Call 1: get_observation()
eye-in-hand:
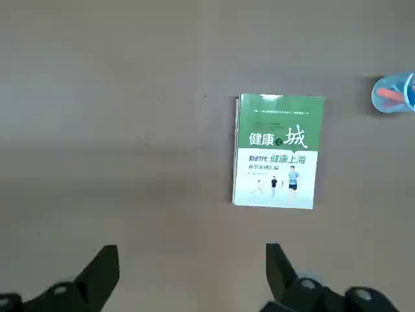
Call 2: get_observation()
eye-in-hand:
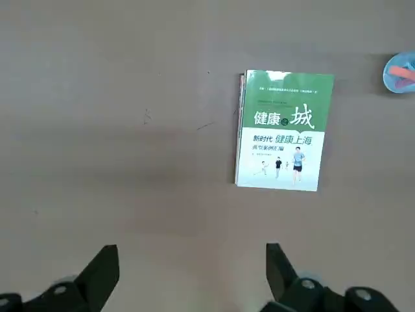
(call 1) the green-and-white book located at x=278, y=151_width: 180 mm
